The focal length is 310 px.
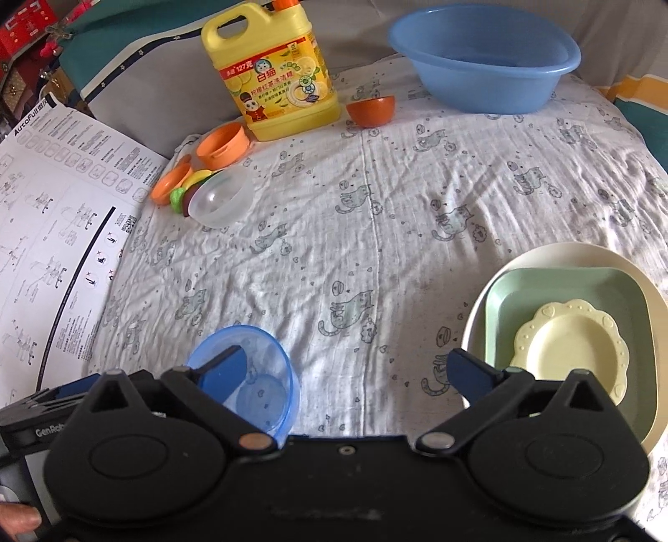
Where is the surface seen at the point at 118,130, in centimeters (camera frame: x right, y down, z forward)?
(-59.0, -37.8, 57.9)

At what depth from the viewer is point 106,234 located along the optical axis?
18.90 inches

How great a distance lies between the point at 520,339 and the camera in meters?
0.188

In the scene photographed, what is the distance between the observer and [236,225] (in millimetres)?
367

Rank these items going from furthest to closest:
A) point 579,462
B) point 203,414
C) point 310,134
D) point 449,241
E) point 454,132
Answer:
point 310,134 → point 454,132 → point 449,241 → point 203,414 → point 579,462

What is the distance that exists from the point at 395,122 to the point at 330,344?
300 mm

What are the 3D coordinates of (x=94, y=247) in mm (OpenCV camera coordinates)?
(-485, -53, 454)

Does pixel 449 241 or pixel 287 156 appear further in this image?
pixel 287 156

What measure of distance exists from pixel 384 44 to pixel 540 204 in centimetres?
39.7

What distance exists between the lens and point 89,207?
0.470 meters

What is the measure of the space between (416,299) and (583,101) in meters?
0.421

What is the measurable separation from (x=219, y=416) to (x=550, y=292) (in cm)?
23.1

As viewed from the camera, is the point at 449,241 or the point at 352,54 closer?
the point at 449,241

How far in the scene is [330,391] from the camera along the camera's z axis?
0.225m

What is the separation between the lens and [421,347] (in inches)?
8.86

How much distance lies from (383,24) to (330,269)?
1.498 feet

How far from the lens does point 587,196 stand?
0.784 ft

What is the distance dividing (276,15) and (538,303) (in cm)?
43.9

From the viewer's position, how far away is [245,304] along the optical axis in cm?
29.5

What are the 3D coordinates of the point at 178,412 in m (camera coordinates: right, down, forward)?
(-0.045, 0.037, 0.070)

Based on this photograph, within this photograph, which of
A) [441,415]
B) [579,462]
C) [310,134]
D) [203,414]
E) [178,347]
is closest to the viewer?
[579,462]

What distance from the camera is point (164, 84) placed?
49.2 centimetres

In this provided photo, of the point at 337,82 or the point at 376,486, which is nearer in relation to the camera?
the point at 376,486
